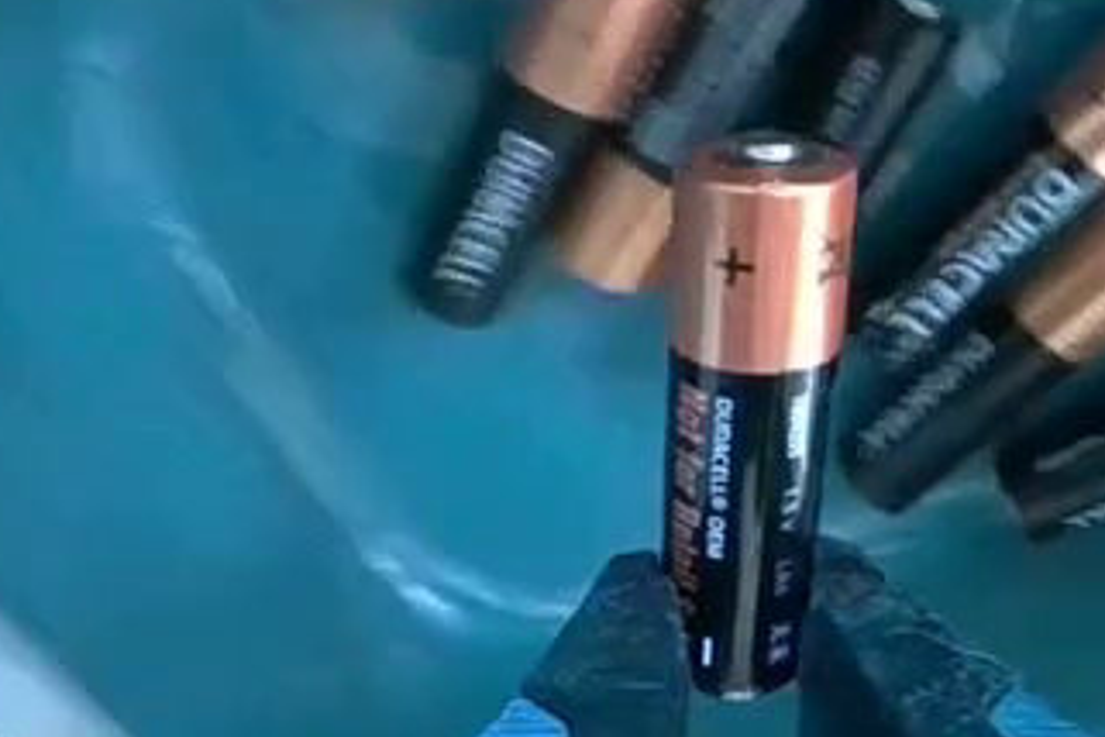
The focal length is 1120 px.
Any idea how wide the black-and-copper battery located at (765, 184) is? In mm, please. A rough figure will do. Don't use digits.
Answer:
Thirteen millimetres.
Give me a length estimate for the black-and-copper battery located at (765, 184). In mm, please. A rough figure will do. Don't use digits.
Answer:
Forty-seven millimetres.
